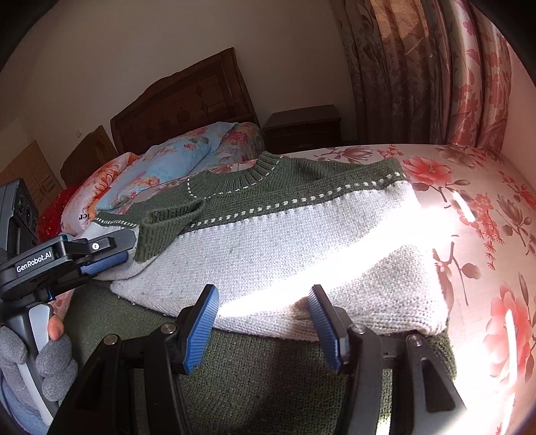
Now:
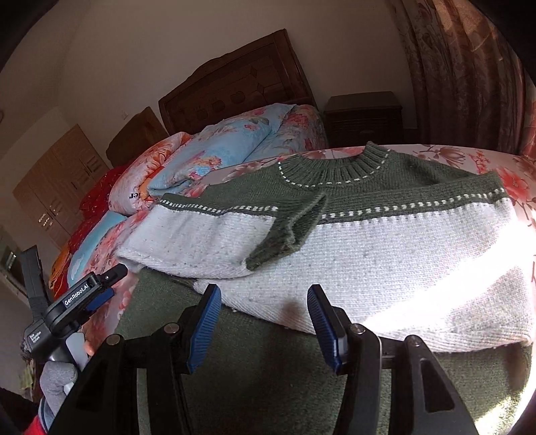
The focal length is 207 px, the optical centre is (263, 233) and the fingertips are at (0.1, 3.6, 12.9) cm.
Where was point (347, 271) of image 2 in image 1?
[214, 265]
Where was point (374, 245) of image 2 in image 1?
[241, 242]
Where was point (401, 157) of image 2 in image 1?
[293, 162]
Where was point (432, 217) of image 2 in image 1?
[305, 211]
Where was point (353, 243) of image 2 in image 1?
[224, 242]
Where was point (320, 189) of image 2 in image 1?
[211, 199]
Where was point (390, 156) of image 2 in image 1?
[281, 162]
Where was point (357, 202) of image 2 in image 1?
[236, 207]
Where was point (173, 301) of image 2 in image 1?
[101, 303]
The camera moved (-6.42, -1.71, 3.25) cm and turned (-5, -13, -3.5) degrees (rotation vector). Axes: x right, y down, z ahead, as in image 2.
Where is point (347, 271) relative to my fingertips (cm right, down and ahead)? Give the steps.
Same point in image 1: (214, 265)
Lens distortion: too large to triangulate
Depth ≈ 13.9 cm
Right of the camera ≈ 6.1 cm
Down from the camera ≈ 2.7 cm
Offset = (right, down, depth) - fingertips = (6.1, 2.7, 13.9) - (0.1, 3.6, 12.9) = (6.0, -0.9, 1.0) cm
Is that point where the fingertips would close? no
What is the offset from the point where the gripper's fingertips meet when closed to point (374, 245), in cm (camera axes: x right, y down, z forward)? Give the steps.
Same point in image 1: (241, 242)
Lens distortion: too large to triangulate
Depth ≈ 14.2 cm
Right of the camera ≈ 8.5 cm
Down from the camera ≈ 0.9 cm
Offset = (right, down, depth) - fingertips = (8.5, 0.9, 14.2) - (0.1, 3.6, 12.9) = (8.4, -2.7, 1.3) cm
Is that point where the fingertips would close? no
